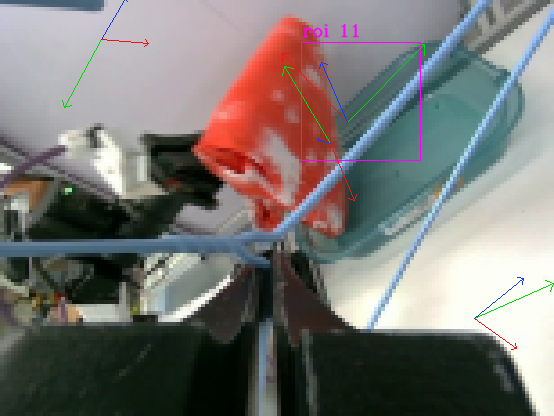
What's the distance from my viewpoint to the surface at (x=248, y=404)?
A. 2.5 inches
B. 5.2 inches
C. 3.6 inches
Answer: A
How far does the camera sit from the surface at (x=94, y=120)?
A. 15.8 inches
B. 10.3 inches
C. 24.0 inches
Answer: C
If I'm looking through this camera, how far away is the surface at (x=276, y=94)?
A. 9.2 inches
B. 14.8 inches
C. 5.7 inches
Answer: B
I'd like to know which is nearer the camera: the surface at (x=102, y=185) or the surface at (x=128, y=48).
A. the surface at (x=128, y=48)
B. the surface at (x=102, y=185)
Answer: A
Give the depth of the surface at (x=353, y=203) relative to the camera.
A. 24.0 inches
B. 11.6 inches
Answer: A
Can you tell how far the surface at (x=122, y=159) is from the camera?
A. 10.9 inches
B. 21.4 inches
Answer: A
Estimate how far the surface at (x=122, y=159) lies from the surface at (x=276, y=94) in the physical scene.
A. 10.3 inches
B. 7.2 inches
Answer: B
